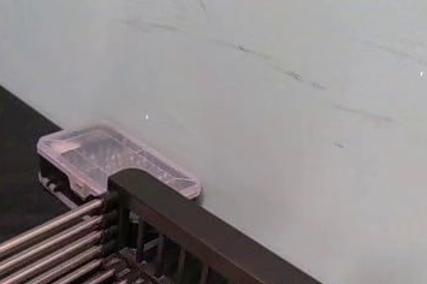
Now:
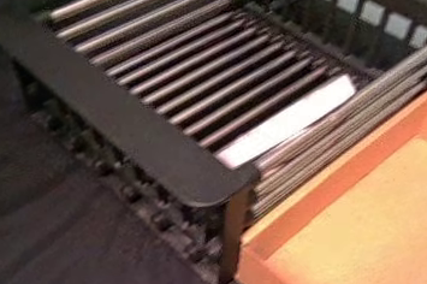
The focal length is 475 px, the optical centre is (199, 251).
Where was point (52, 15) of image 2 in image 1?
out of view
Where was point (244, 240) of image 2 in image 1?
out of view
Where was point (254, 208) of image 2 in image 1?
out of view
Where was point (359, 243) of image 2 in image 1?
out of view
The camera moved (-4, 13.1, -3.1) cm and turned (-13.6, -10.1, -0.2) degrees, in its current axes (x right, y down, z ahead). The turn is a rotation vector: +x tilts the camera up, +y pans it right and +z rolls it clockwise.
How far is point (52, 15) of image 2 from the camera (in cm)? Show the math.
In image 1: out of view, so can't triangulate
Estimated depth ≈ 32.1 cm
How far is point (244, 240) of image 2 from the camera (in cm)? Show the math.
In image 1: out of view, so can't triangulate
Estimated depth ≈ 25.7 cm
